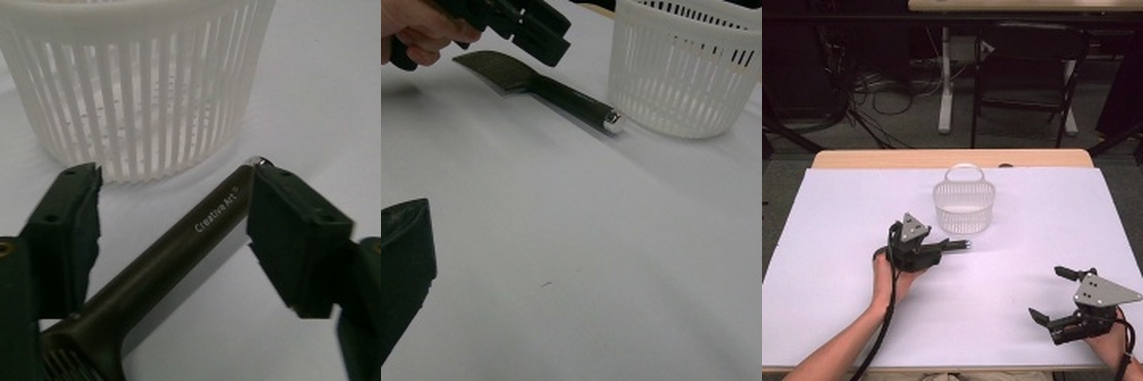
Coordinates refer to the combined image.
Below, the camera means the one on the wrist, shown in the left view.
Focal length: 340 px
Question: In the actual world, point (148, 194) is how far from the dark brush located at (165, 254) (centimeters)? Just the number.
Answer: 4.7

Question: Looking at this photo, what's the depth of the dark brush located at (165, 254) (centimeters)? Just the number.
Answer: 13.6

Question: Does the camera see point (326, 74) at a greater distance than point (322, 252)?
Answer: Yes

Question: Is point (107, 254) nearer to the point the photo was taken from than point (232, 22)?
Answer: No

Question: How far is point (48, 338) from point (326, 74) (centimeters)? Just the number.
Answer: 24.9

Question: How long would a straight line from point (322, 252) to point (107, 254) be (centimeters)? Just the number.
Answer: 9.9

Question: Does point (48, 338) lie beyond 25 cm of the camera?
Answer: No

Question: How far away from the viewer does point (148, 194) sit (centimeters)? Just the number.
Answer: 17.5

